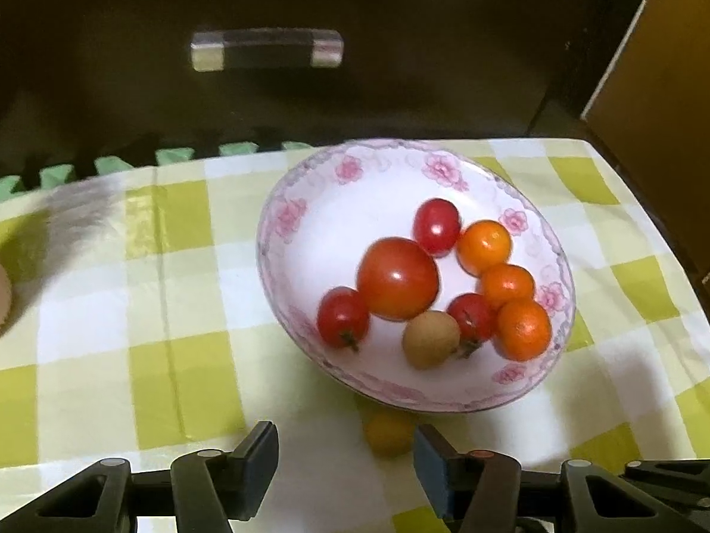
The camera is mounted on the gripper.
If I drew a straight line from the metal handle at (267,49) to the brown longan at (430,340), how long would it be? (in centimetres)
19.4 centimeters

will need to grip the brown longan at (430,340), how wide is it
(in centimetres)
3.0 centimeters

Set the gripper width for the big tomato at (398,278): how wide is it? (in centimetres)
4.2 centimeters

